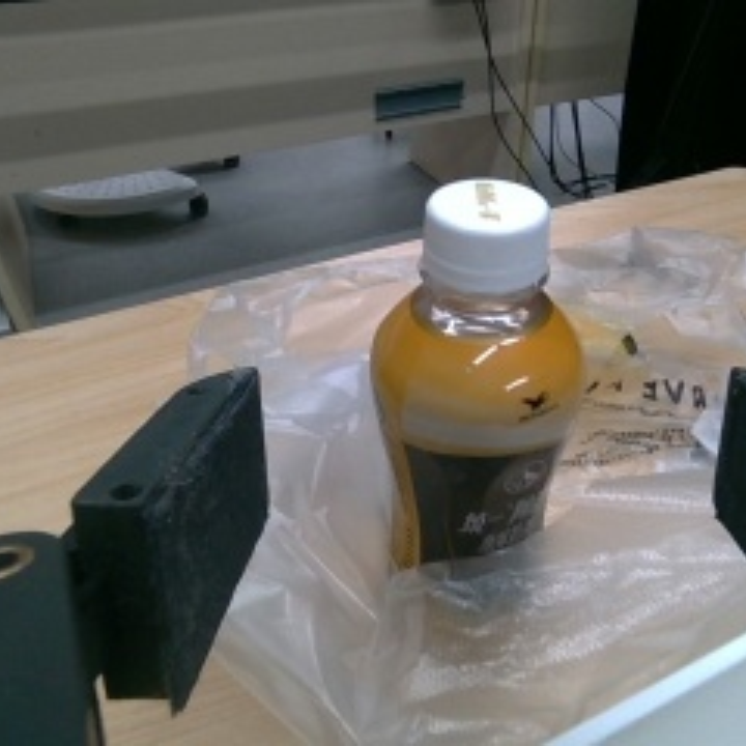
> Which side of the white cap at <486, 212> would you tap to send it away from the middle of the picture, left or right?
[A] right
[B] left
[B] left
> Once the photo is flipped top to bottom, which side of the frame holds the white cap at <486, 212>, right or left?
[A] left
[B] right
[B] right
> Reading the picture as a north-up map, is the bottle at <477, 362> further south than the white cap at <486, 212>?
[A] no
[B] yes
[B] yes
